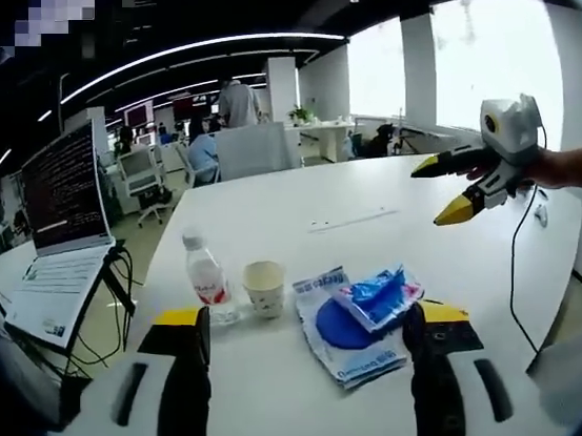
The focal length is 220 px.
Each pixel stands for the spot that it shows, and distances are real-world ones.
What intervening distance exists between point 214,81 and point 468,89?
583.1 centimetres

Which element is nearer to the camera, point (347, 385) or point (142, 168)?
point (347, 385)

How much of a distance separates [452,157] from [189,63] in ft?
18.39

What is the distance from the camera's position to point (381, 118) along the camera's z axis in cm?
272.4

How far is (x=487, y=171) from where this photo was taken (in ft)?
0.65

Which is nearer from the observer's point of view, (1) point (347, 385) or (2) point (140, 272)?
(1) point (347, 385)

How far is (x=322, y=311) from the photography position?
343 millimetres

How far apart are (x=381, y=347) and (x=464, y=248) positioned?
36.2cm

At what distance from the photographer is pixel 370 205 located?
691 mm

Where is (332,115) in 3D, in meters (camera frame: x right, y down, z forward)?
(0.945, -2.424, 4.776)

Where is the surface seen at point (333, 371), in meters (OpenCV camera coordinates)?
(0.053, 0.206, 0.243)

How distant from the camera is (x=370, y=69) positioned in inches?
122.96

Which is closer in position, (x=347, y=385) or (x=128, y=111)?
(x=347, y=385)

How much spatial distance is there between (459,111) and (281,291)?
2876 millimetres

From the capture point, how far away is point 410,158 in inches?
47.19

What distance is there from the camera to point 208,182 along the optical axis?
232.4 centimetres

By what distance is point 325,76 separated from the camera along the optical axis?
458.5 cm

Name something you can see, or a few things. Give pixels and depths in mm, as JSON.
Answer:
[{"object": "blue wipe pack", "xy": [376, 293], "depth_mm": 322}, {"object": "white counter", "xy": [366, 218], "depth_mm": 622}]
